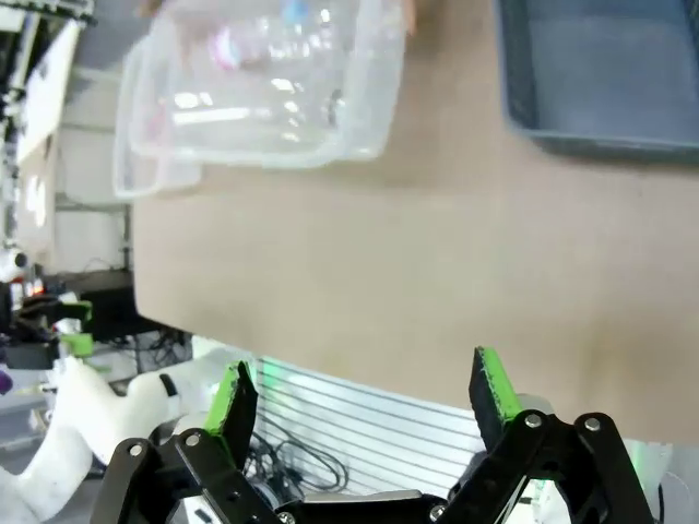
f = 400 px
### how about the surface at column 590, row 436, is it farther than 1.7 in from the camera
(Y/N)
Y

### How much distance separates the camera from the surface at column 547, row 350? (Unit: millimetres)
About 390 mm

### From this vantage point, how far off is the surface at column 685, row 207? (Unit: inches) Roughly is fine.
About 12 in

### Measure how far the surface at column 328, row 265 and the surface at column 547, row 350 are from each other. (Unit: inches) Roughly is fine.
About 12 in

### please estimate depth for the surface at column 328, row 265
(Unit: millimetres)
About 542 mm

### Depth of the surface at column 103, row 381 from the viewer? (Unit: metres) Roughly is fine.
About 0.69 m

